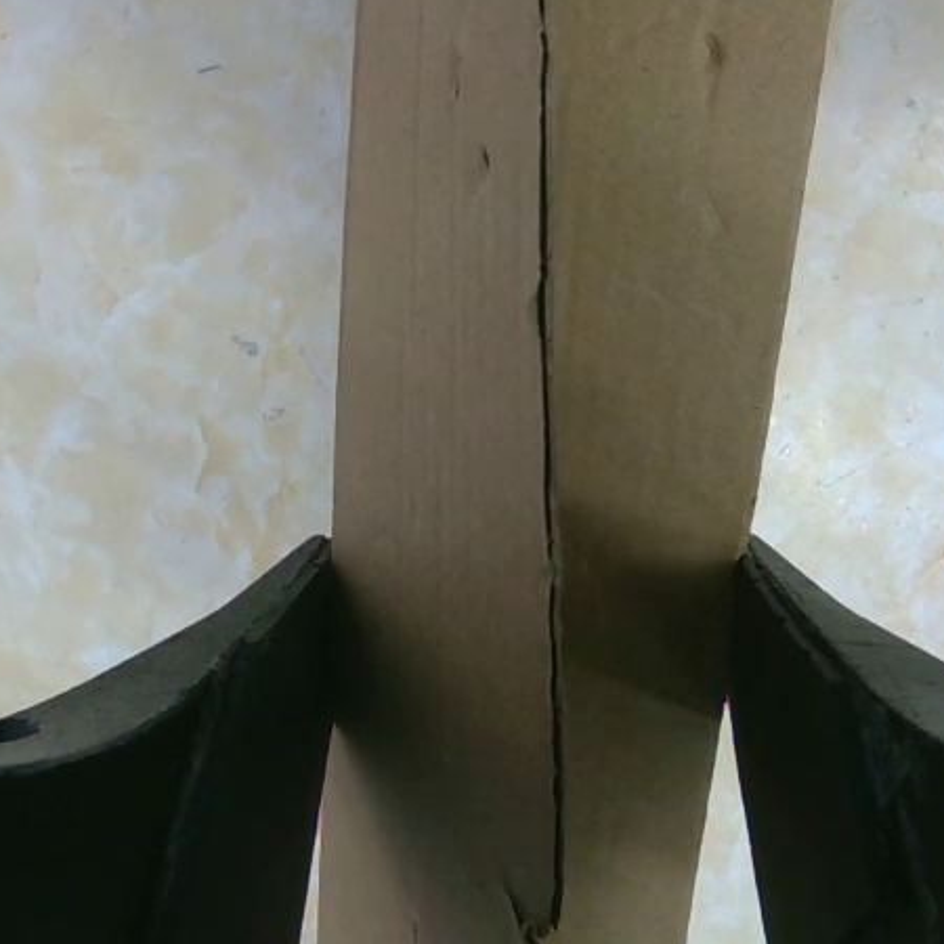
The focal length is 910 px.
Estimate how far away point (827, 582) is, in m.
0.316
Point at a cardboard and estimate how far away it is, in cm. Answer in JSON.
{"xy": [491, 653], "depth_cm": 10.5}
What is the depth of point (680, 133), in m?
0.110
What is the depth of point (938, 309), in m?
0.294
